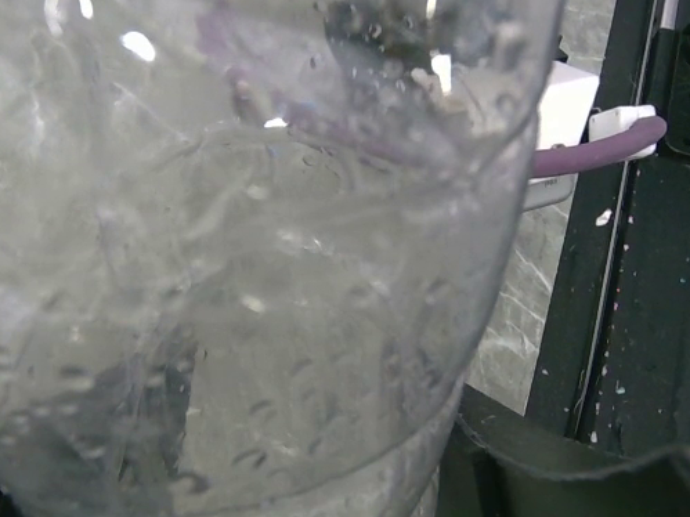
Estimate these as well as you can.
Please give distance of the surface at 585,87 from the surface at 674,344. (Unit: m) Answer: 0.188 metres
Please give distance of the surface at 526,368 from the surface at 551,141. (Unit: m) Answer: 0.150 metres
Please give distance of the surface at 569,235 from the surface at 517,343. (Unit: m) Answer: 0.083 metres
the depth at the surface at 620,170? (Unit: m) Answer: 0.378 metres
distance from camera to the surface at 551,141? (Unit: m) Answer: 0.207 metres
